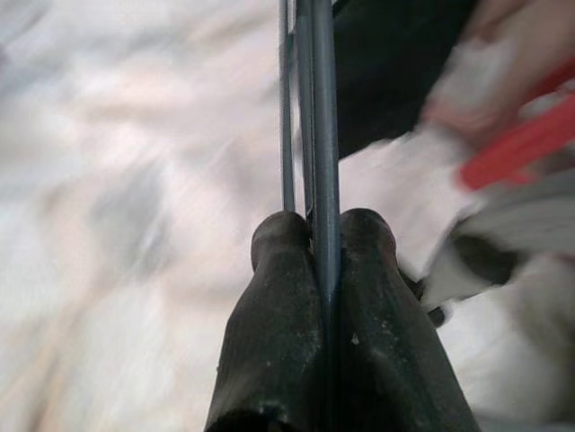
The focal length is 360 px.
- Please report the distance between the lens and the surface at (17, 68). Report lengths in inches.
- Somewhere near 34.5 in.
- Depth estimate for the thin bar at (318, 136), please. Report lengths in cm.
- Around 7.9 cm.
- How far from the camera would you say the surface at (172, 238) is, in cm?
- That's 77.6 cm.
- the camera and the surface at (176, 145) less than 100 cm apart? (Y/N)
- Y.
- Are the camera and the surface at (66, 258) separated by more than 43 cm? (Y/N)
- Y.
